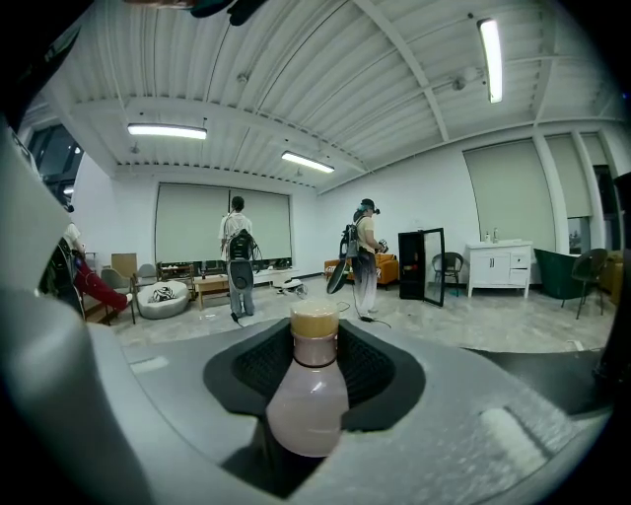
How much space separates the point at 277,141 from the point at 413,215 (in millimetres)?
2930

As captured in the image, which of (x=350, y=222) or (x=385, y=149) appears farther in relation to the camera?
(x=350, y=222)

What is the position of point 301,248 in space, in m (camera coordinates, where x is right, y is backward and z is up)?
(-0.439, -4.441, -0.023)

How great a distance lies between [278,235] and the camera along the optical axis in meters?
4.161

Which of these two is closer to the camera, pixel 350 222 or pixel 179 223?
pixel 179 223

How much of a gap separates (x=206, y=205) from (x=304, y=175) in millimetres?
2561

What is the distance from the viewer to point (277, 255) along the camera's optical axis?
415.5cm

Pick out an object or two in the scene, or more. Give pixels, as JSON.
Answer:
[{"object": "bottle", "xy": [308, 396]}]

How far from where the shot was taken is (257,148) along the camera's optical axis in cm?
243.4

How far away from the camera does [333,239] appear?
438.1cm

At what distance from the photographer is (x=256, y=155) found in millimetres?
2648

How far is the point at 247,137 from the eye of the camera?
2084 mm

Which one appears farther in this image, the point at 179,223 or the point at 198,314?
the point at 179,223

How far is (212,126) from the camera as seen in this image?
164.5 centimetres

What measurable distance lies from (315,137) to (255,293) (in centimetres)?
325.1

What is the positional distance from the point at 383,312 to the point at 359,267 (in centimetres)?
72.2

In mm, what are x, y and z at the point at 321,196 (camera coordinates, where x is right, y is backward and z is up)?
(198, -4731, 1652)

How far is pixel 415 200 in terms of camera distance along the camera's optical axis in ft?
8.459
